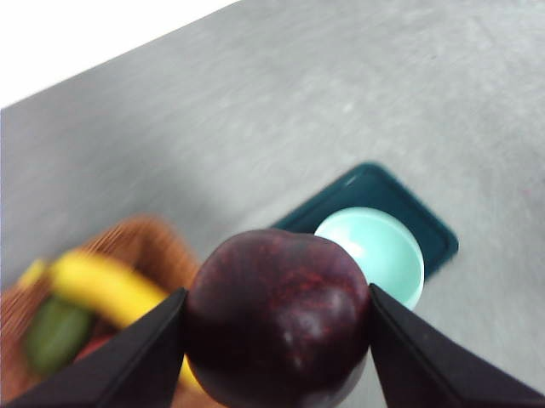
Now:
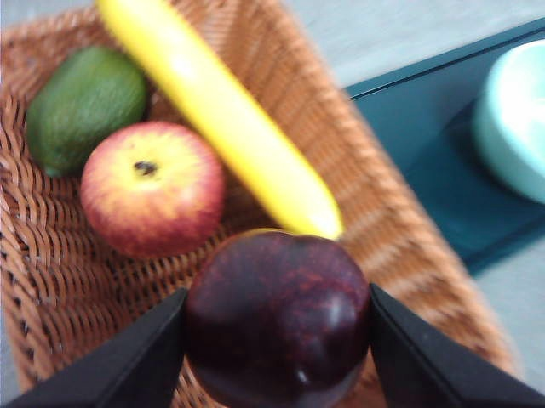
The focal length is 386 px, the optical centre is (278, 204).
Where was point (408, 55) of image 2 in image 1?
[268, 219]
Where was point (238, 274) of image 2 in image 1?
moved
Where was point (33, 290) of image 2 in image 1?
out of view
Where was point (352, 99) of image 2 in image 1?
hidden
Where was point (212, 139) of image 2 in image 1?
hidden
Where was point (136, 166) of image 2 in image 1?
hidden
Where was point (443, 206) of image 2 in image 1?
hidden
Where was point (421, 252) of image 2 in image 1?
hidden
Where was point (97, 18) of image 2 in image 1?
[49, 277]
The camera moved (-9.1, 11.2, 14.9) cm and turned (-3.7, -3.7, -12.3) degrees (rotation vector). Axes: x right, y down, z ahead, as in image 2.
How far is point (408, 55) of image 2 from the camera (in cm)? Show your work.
In image 1: (268, 219)
Lens distortion: small
With the camera's turn undone = (268, 219) rotated by (3.7, 3.7, 12.3) degrees = (292, 194)
Shift in y = 194 - 55 = 139 px
Pixels from centre = 194 - 204 = -10 px
Depth = (focal length * move down - pixels from centre * move ahead) / shift = (386 * 11.2 - (-10) * 14.9) / 139 = (4323.2 - (-149)) / 139 = 4472.2 / 139 = 32.2 cm
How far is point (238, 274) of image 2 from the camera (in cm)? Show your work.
In image 1: it moved, so can't triangulate
Depth by eye ≈ 9.9 cm
